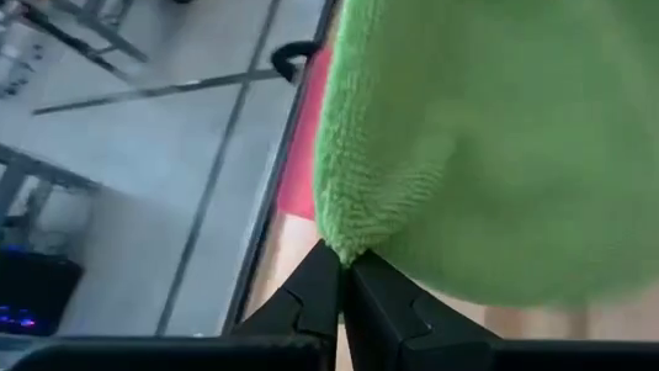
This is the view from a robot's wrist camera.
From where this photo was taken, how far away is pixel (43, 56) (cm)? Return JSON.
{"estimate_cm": 335.7}

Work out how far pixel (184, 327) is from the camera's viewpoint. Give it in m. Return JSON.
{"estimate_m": 1.907}

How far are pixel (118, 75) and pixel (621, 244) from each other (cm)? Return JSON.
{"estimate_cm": 365.0}

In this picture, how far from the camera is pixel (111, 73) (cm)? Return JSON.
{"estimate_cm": 320.0}

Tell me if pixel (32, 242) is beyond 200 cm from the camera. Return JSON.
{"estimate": true}

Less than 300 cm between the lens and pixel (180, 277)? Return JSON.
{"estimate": true}

